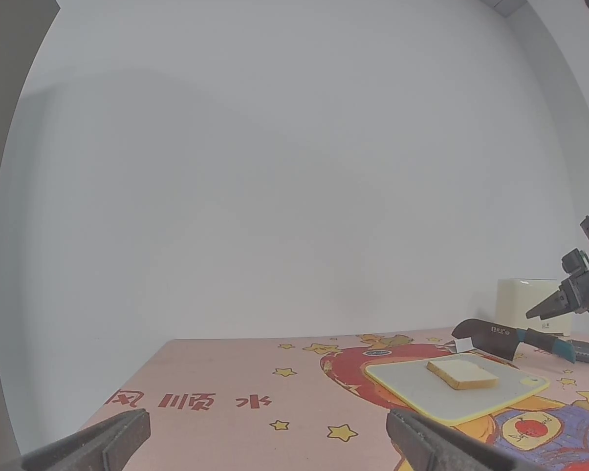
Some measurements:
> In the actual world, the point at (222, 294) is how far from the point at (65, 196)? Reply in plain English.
The estimated distance from the point at (65, 196) to the point at (222, 294) is 51.4 centimeters.
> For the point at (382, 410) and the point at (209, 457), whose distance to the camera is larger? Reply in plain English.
Comparing the point at (382, 410) with the point at (209, 457), the object at greater depth is the point at (382, 410).
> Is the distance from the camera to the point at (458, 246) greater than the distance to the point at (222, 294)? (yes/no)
Yes.
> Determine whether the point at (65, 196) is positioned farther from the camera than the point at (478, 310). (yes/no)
No.
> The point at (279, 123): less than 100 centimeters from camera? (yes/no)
Yes.
